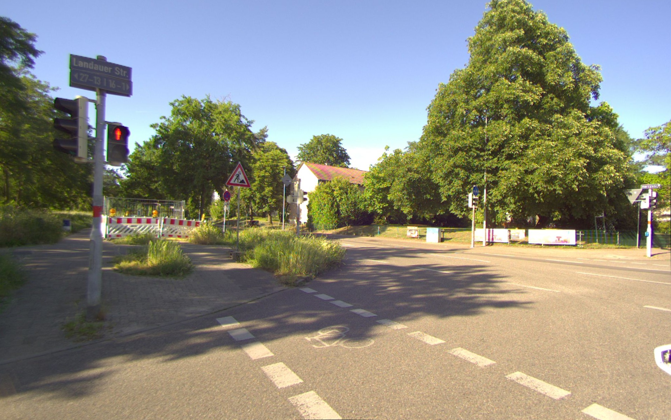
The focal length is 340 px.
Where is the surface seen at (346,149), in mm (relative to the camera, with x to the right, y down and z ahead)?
(1776, -13525, 77252)

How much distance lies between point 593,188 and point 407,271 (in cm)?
1520

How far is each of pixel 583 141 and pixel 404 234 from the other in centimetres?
1441

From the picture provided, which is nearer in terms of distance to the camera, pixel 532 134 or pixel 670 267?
pixel 670 267

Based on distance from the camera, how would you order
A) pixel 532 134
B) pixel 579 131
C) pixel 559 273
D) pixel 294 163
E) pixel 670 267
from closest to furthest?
pixel 559 273 < pixel 670 267 < pixel 579 131 < pixel 532 134 < pixel 294 163

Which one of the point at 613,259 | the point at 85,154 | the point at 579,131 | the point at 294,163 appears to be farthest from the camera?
the point at 294,163

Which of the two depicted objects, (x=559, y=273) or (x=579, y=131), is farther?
(x=579, y=131)

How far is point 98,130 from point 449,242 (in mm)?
21161

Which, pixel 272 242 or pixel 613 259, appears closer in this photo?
pixel 272 242

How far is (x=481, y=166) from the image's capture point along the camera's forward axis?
76.0ft

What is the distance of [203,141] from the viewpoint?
26.3 m

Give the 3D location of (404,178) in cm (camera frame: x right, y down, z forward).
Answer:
(491, -244, 2549)

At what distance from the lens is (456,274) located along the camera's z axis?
9386 millimetres

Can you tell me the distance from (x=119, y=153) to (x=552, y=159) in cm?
1955

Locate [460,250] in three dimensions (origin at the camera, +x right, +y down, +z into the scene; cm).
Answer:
(596, 178, 1682)

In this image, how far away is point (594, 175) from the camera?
18.4 m

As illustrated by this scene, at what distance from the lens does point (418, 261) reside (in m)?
12.2

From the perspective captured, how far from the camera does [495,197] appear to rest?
22.9m

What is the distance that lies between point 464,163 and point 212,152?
59.4 ft

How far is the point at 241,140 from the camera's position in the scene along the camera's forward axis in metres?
26.0

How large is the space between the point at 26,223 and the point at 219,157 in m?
14.7

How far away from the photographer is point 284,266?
891 cm

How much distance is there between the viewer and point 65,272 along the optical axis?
7.10 metres
